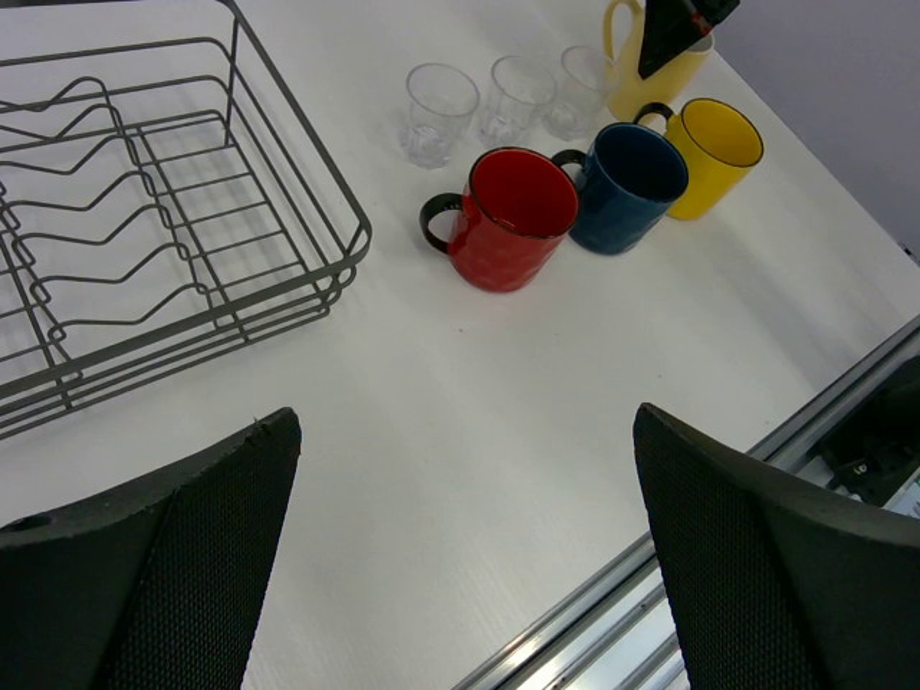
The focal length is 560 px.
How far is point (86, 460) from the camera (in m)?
0.341
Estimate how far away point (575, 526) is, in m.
0.406
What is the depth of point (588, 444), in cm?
43.8
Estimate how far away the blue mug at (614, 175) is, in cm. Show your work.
True size ≈ 8.9 cm
Endpoints: (595, 141), (645, 231)
Size in pixels = √((645 − 595)² + (231 − 141)²) = 103 px
Depth = focal length × true size ÷ size in pixels = 560 × 8.9 ÷ 103 = 48.4 cm
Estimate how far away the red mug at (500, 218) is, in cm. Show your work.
True size ≈ 11.4 cm
Endpoints: (454, 265), (556, 163)
Size in pixels = √((556 − 454)² + (265 − 163)²) = 144 px
Depth = focal length × true size ÷ size in pixels = 560 × 11.4 ÷ 144 = 44.3 cm
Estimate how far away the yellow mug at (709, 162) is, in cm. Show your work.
True size ≈ 9.8 cm
Endpoints: (688, 100), (722, 197)
Size in pixels = √((722 − 688)² + (197 − 100)²) = 103 px
Depth = focal length × true size ÷ size in pixels = 560 × 9.8 ÷ 103 = 53.3 cm
